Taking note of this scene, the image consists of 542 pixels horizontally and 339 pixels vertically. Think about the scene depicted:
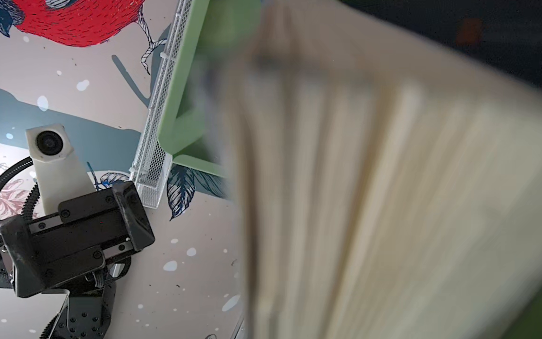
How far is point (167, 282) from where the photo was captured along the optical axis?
0.786 m

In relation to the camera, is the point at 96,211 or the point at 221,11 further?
the point at 96,211

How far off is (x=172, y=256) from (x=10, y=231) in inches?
21.30

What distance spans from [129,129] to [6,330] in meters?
0.544

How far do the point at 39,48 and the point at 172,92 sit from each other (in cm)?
49.8

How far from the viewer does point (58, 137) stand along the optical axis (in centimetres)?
31.5

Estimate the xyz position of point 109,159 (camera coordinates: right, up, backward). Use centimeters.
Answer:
(-32.7, 1.7, -65.3)

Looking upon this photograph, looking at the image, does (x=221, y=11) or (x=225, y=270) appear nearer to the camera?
(x=221, y=11)

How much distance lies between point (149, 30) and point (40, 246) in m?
0.426

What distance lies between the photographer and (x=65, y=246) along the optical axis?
29.7 centimetres

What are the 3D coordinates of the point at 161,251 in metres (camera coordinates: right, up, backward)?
(-0.261, -0.186, -0.752)

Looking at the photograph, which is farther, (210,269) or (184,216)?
(210,269)

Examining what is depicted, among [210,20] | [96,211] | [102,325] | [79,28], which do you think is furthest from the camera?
[79,28]

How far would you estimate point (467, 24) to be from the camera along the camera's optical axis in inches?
3.02

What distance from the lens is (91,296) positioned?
1.228 ft

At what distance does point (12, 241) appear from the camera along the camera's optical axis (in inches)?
9.64

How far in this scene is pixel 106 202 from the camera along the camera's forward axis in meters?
0.319

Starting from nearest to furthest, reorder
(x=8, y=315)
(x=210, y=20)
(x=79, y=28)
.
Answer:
1. (x=210, y=20)
2. (x=79, y=28)
3. (x=8, y=315)

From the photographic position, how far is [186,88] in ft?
0.719

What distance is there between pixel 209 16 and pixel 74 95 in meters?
0.508

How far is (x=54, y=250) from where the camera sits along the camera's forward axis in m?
0.293

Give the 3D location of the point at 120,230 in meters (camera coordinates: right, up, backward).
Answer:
(-0.152, -0.058, -0.318)

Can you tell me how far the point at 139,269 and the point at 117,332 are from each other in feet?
0.634
